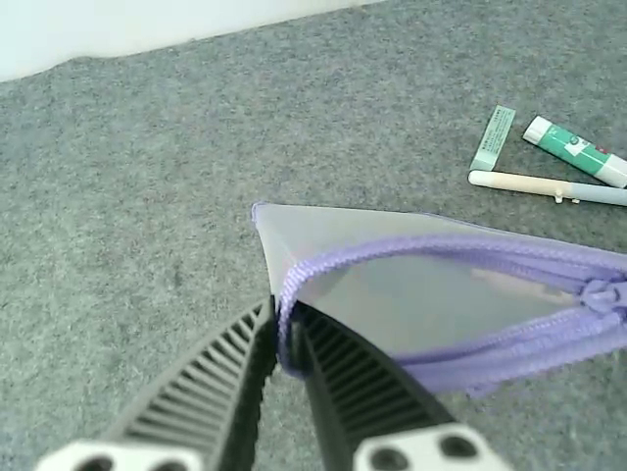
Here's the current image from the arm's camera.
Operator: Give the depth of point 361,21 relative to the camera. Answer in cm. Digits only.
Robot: 44
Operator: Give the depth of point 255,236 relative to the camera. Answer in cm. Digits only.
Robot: 33
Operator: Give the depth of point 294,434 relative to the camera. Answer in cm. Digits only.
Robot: 27
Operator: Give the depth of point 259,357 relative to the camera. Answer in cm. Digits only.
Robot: 11
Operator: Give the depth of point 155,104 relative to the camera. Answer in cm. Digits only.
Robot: 40
